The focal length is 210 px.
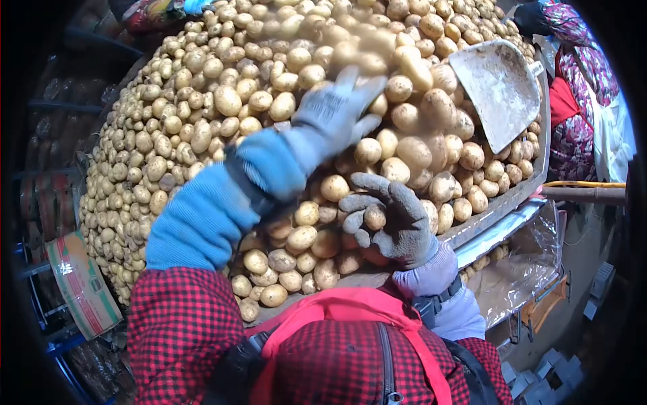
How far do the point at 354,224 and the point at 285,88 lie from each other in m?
0.263

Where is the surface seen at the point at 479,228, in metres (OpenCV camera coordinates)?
(0.299, 0.043, 0.324)

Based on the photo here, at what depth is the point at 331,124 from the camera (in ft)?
0.754

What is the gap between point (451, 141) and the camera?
282 mm

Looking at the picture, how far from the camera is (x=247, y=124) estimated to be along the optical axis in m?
0.328

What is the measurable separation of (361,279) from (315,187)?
187 mm

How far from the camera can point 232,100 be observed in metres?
0.315

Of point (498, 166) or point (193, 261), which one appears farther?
point (498, 166)

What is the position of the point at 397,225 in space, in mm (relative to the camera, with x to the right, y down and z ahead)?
(96, 25, 270)

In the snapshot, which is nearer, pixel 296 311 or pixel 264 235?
pixel 296 311

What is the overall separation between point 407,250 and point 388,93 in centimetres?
22.4

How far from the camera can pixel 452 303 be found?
0.270 meters

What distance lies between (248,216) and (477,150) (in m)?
0.374

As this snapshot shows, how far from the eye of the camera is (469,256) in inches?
13.86

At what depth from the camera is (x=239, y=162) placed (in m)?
0.216

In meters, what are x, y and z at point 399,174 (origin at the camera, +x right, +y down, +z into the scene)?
(0.101, -0.045, 0.275)

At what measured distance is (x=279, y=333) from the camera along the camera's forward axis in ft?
0.562

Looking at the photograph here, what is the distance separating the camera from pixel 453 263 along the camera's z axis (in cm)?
26.8

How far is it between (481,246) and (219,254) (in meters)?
0.473

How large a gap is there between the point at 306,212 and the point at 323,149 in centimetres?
12.8
